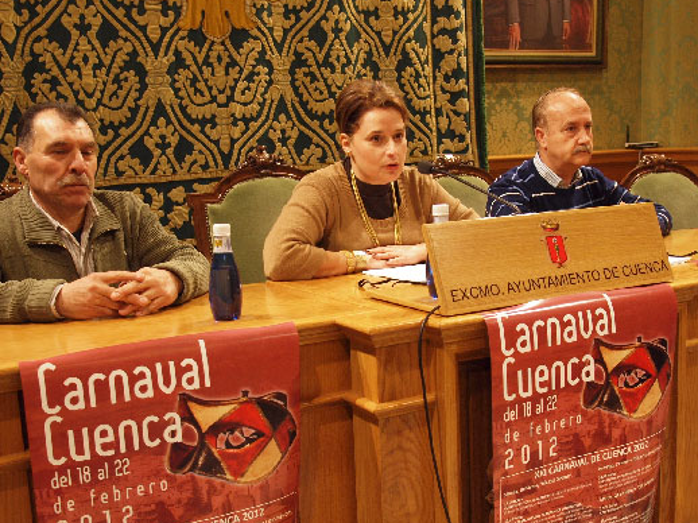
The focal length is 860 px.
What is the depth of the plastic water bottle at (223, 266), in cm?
166.1
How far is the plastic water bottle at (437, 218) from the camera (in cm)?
178.5
